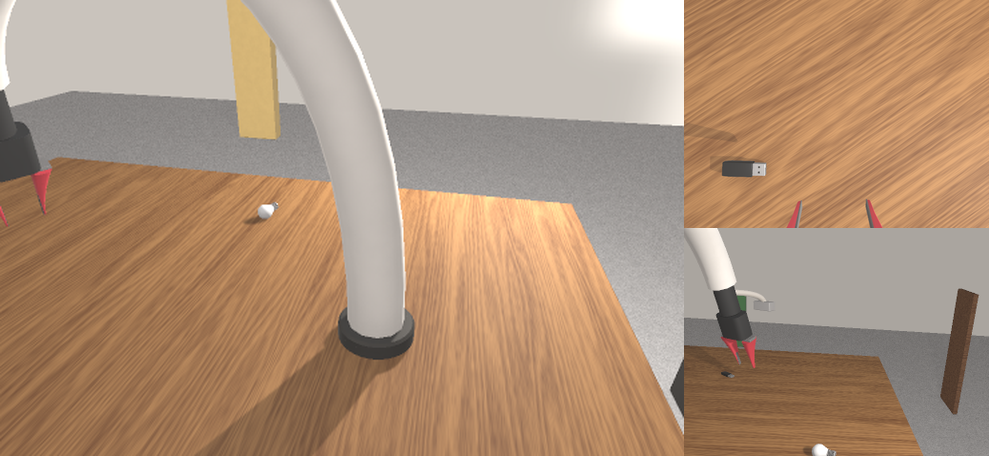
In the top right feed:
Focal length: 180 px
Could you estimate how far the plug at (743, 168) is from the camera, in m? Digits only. 0.175
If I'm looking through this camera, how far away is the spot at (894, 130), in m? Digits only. 0.192
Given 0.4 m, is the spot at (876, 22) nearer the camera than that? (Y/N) Y
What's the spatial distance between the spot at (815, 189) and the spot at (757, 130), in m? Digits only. 0.086
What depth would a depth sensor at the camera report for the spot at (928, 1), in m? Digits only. 0.192
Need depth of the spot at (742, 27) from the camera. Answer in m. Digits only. 0.180
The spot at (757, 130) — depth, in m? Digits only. 0.182
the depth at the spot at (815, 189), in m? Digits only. 0.187
